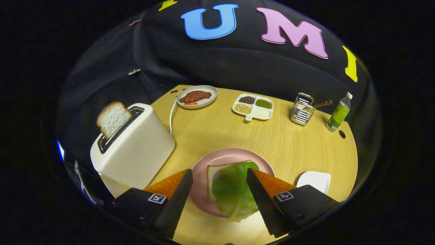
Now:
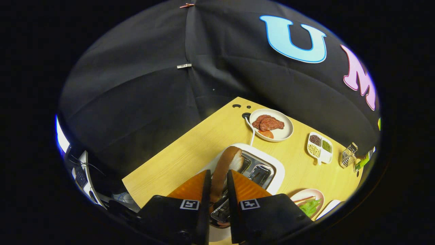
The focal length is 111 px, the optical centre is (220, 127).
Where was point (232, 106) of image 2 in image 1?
[171, 92]
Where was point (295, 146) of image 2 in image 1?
[220, 108]
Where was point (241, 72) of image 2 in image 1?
[175, 64]
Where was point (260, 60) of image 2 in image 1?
[185, 49]
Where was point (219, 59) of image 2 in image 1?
[159, 59]
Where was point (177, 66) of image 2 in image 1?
[128, 73]
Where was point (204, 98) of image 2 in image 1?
[156, 94]
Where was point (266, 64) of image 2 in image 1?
[190, 51]
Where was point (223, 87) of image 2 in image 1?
[167, 80]
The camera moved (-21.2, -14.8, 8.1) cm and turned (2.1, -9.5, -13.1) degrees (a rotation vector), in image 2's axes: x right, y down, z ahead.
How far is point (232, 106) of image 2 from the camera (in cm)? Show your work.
In image 1: (171, 92)
Lens distortion: too large to triangulate
Estimated depth ≈ 60.5 cm
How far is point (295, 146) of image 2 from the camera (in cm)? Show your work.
In image 1: (220, 108)
Lens distortion: too large to triangulate
Estimated depth ≈ 37.6 cm
